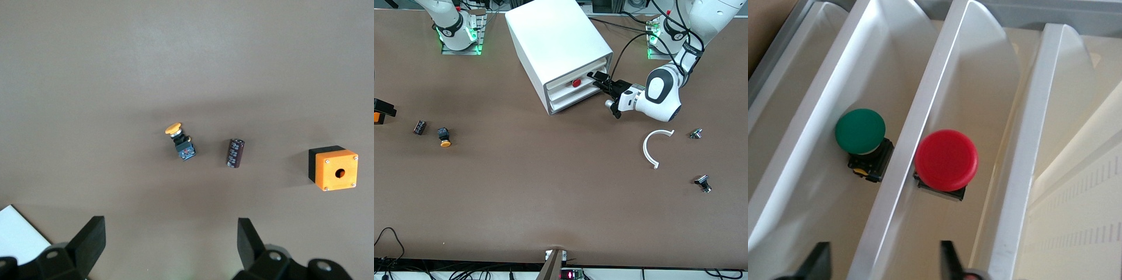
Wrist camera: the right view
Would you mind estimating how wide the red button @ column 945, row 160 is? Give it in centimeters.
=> 3.7 cm
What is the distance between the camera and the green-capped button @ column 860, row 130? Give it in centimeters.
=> 20.0 cm
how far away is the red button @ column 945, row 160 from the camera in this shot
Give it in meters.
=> 0.158 m
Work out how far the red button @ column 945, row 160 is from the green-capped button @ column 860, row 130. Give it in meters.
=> 0.074 m
